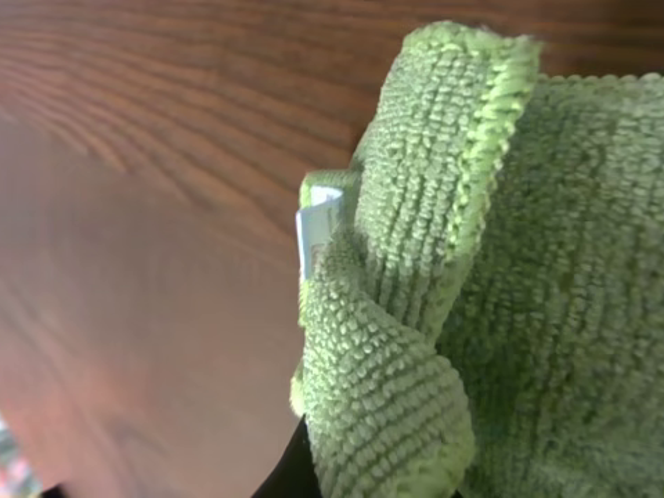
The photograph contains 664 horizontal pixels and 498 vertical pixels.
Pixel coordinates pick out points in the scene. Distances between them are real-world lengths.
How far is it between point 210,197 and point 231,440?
5.38 inches

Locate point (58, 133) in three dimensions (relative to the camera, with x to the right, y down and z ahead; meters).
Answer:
(-0.219, -0.093, 0.366)

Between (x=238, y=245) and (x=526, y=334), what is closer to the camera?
(x=526, y=334)

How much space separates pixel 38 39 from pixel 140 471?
0.353 meters

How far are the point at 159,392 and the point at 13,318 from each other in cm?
36.0

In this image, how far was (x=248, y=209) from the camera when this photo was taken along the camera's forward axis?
0.707 feet

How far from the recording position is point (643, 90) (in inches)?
3.62

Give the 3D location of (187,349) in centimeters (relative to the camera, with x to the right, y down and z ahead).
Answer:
(-8.7, 6.0, 27.3)

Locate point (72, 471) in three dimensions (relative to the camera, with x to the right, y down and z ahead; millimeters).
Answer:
(-268, 230, 472)

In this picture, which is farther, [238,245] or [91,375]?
[91,375]

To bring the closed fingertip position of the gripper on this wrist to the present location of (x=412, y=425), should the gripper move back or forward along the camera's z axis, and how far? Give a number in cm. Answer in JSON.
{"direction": "back", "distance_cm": 3.3}

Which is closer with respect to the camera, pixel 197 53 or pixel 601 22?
pixel 601 22

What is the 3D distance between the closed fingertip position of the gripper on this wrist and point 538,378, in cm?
4.3

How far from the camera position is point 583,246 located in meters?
0.093

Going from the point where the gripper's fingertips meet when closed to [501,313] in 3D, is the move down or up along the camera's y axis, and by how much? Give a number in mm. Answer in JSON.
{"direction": "up", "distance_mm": 20}

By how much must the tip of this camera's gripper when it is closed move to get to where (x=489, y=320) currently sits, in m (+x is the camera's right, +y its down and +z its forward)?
(0.033, -0.018, 0.008)

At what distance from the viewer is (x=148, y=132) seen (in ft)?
0.883

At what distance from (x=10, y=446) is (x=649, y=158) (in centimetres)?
140.7

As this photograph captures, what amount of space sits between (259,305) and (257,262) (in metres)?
0.021

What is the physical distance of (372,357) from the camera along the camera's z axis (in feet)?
0.218

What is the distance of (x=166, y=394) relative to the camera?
30.0cm

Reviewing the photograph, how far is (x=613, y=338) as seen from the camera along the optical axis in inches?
3.50

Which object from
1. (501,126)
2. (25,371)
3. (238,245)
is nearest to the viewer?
(501,126)

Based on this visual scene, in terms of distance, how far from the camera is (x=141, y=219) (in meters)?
0.290

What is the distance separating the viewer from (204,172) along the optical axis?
236 millimetres

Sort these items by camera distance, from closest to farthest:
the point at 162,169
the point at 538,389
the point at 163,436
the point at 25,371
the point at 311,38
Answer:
the point at 538,389
the point at 311,38
the point at 162,169
the point at 163,436
the point at 25,371

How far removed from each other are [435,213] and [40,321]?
1.679 ft
